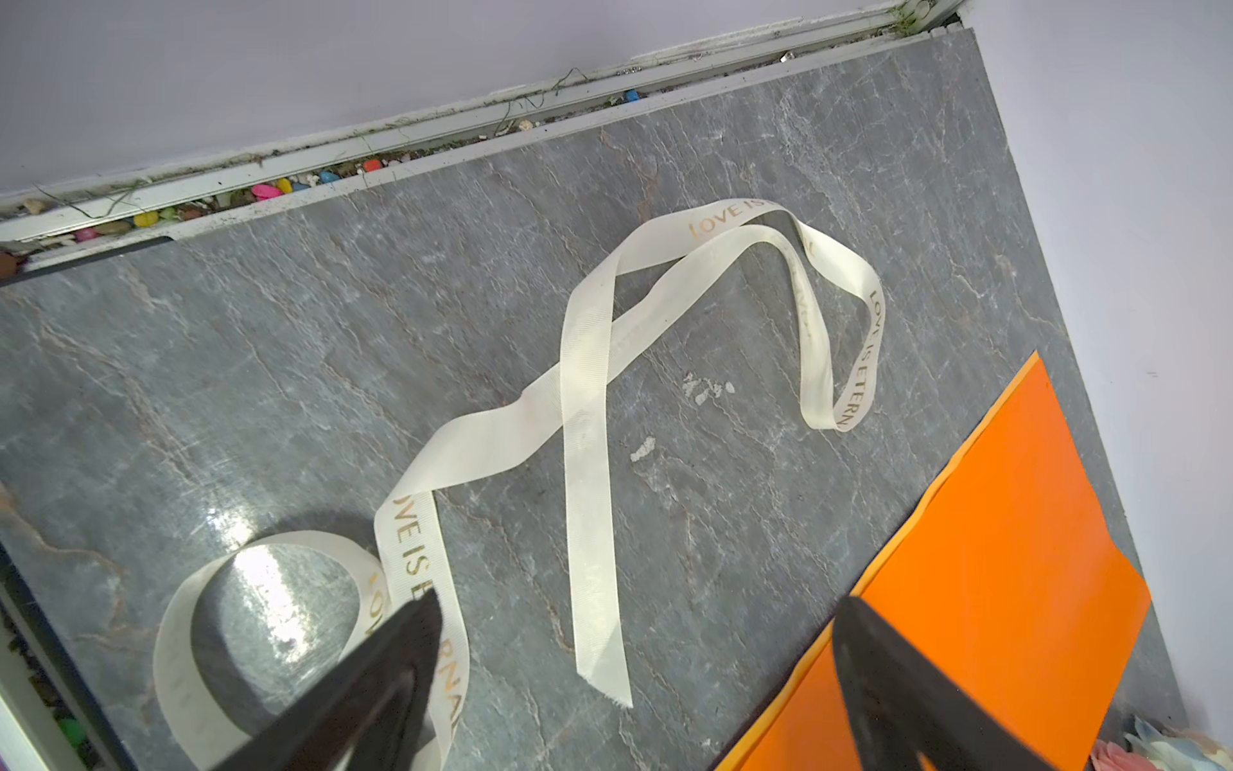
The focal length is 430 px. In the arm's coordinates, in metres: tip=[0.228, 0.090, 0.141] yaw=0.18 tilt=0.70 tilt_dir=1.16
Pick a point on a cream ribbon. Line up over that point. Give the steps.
Cream ribbon: at (586, 400)
Where the gripper would land: (505, 515)
Error right in the picture ~ 0.039 m
Error up in the picture ~ 0.054 m
Picture right, in the arm's axes = (cos(yaw), sin(yaw)) = (cos(0.18), sin(0.18)) = (0.984, 0.179)
Picture up, in the arm's axes = (-sin(yaw), cos(yaw)) = (-0.179, 0.984)
Move = error right * picture right + error up * picture up = 0.039 * (0.984, 0.179) + 0.054 * (-0.179, 0.984) = (0.029, 0.060) m
Goal = tip + move = (0.228, 0.090) + (0.029, 0.060) = (0.257, 0.150) m
Distance to move = sqrt(0.029**2 + 0.060**2) = 0.067 m
Already lined up (within 0.02 m)? 0.067 >= 0.02, so no
